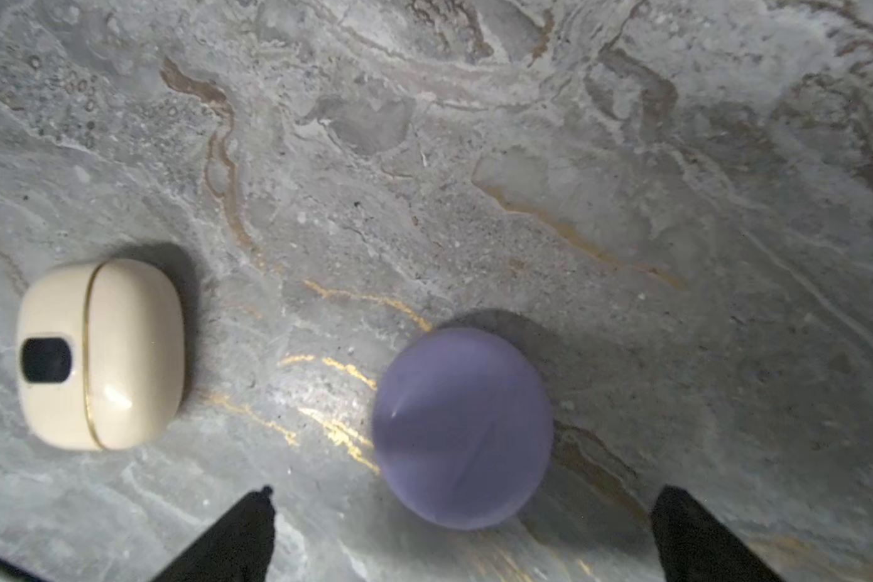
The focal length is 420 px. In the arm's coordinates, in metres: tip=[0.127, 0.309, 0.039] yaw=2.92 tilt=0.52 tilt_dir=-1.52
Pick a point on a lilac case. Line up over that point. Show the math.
Lilac case: at (463, 427)
Spot straight below the gripper: (467, 490)
Offset right in the image ~ -0.001 m
Offset up in the image ~ 0.015 m
Image right, in the arm's axes = (cos(yaw), sin(yaw)) = (cos(2.92), sin(2.92)) = (-0.976, 0.220)
Image up, in the arm's axes = (-sin(yaw), cos(yaw)) = (-0.220, -0.976)
Move = offset right * image right + offset up * image up = -0.001 * (-0.976, 0.220) + 0.015 * (-0.220, -0.976) = (-0.002, -0.015) m
Goal = tip + move = (0.127, 0.309) + (-0.002, -0.015) = (0.125, 0.294) m
Distance to move = sqrt((-0.002)**2 + (-0.015)**2) = 0.015 m
Lined up before moving (within 0.02 m)? 0.015 < 0.02, so yes
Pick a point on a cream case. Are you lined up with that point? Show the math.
Cream case: at (100, 355)
Spot straight below the gripper: (467, 490)
Offset right in the image ~ -0.102 m
Offset up in the image ~ 0.030 m
Image right, in the arm's axes = (cos(yaw), sin(yaw)) = (cos(2.92), sin(2.92)) = (-0.976, 0.220)
Image up, in the arm's axes = (-sin(yaw), cos(yaw)) = (-0.220, -0.976)
Move = offset right * image right + offset up * image up = -0.102 * (-0.976, 0.220) + 0.030 * (-0.220, -0.976) = (0.093, -0.052) m
Goal = tip + move = (0.127, 0.309) + (0.093, -0.052) = (0.220, 0.257) m
Distance to move = sqrt(0.093**2 + (-0.052)**2) = 0.107 m
Lined up (within 0.02 m)? 0.107 >= 0.02, so no
